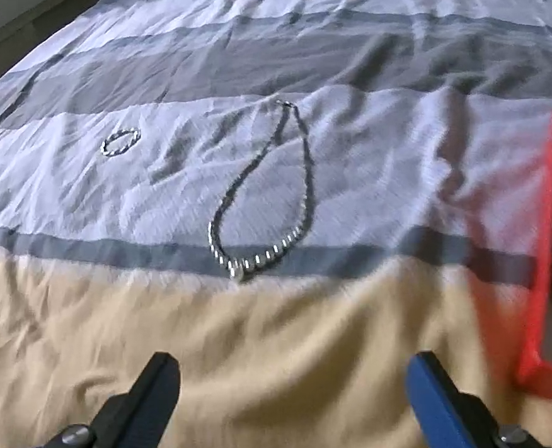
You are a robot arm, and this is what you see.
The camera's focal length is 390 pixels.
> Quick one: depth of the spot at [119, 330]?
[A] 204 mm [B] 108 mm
[A] 204 mm
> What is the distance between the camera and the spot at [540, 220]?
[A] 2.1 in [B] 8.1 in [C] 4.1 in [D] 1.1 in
[B] 8.1 in
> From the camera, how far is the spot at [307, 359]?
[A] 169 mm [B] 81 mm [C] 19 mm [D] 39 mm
[A] 169 mm
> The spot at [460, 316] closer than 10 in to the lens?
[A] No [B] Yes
[B] Yes
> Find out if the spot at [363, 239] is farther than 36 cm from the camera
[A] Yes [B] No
[B] No
